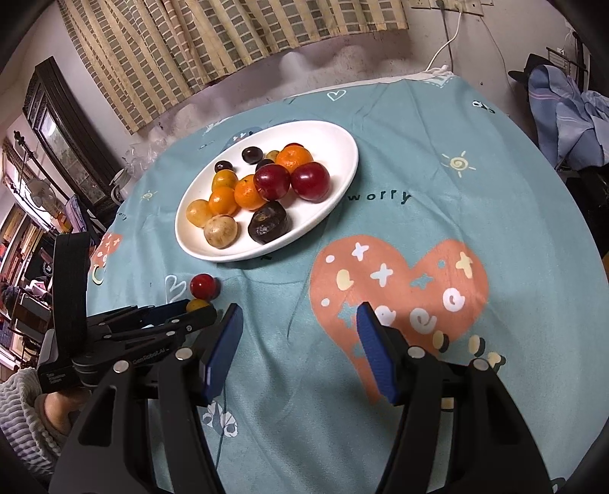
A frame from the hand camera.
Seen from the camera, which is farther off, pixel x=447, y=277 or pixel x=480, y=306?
pixel x=447, y=277
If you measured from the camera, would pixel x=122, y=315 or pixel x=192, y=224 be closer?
pixel x=122, y=315
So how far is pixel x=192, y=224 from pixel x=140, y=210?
around 256 mm
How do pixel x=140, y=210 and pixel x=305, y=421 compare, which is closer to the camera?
pixel x=305, y=421
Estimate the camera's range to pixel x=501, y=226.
around 151 mm
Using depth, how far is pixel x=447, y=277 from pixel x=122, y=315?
around 286 mm
